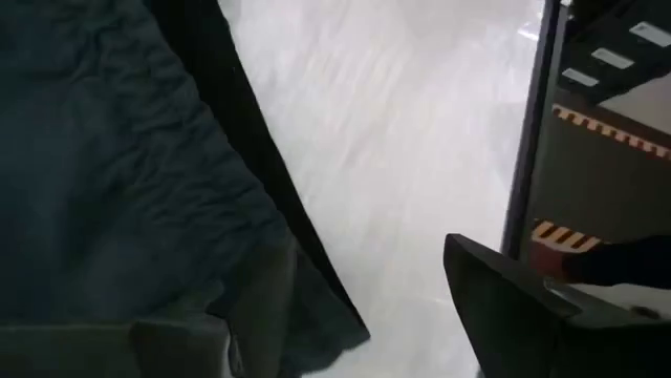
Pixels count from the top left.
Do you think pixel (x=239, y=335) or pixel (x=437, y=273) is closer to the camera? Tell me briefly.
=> I'd say pixel (x=239, y=335).
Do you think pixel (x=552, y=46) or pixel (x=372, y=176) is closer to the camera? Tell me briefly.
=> I'd say pixel (x=372, y=176).
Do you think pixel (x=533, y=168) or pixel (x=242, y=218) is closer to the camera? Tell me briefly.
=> I'd say pixel (x=242, y=218).
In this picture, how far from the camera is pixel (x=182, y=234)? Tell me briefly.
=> About 15.5 cm from the camera.
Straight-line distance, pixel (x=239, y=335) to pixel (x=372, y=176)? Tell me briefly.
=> Roughly 12.6 cm.
